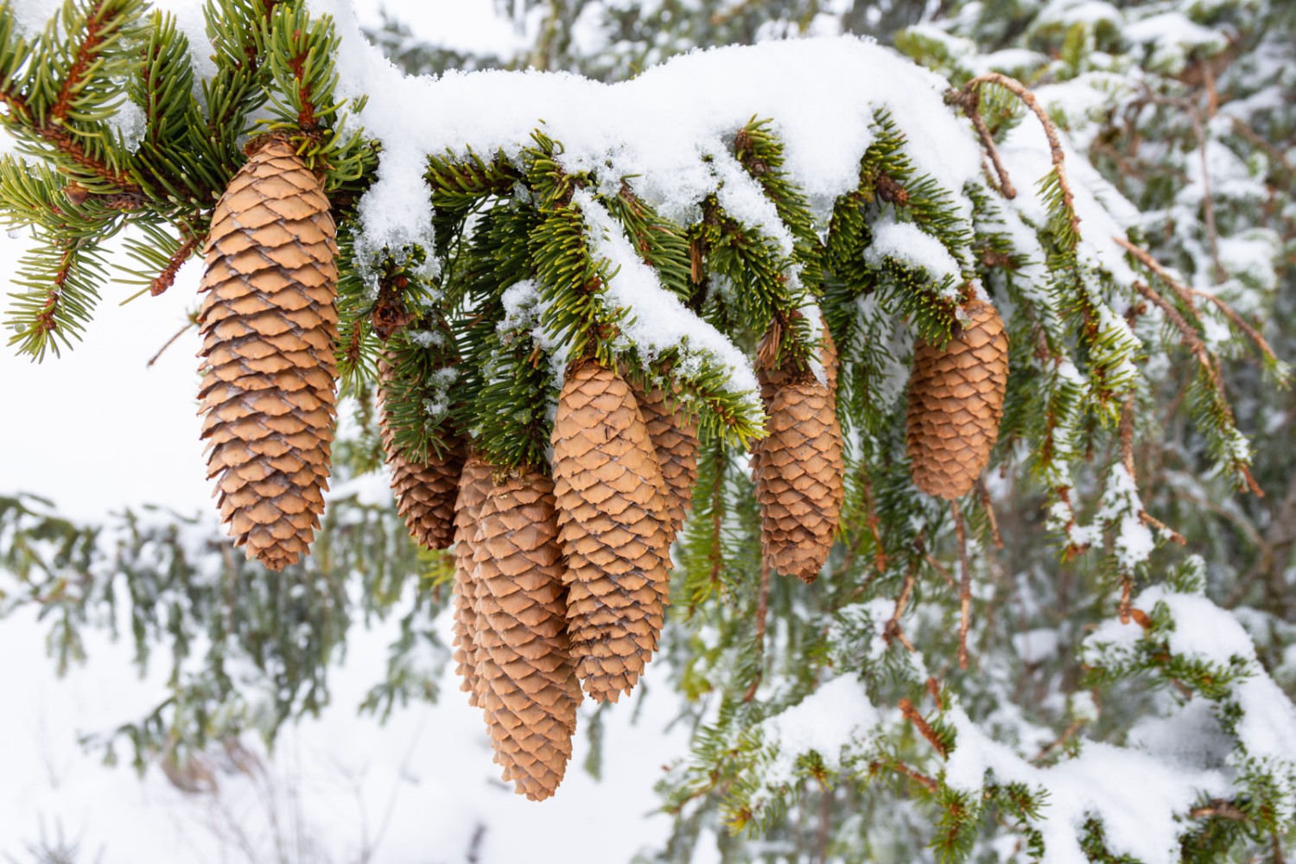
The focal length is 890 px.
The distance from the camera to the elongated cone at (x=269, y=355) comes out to 9.4 inches.
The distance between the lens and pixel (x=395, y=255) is 11.1 inches.
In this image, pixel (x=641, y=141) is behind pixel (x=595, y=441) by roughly 2.1 inches.
